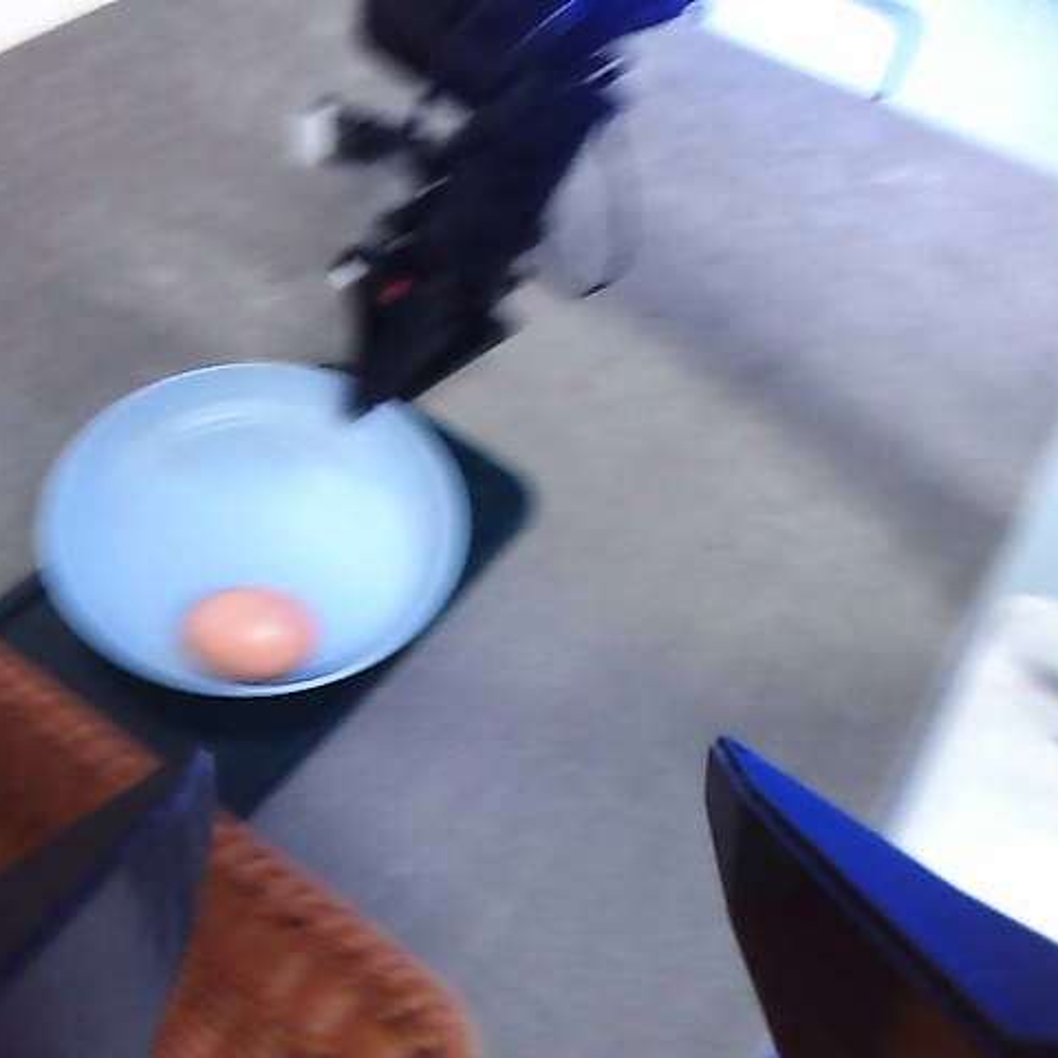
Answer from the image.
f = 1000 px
- gripper opening for the pinkish-brown egg: 0.059 m
- deeper object, the pinkish-brown egg vs the light-blue plate: the light-blue plate
